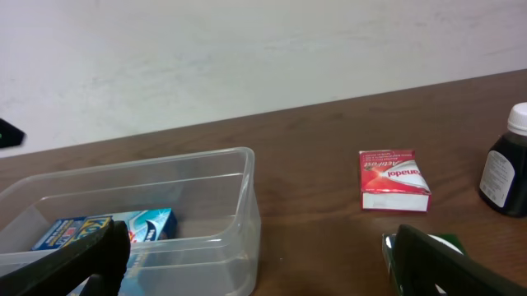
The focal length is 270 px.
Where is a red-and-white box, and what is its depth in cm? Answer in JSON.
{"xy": [394, 187], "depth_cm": 29.4}
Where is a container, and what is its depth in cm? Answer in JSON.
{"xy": [202, 263], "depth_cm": 21.0}
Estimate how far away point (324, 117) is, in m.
0.55
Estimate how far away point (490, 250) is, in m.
0.25
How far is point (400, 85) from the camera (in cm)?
58.6
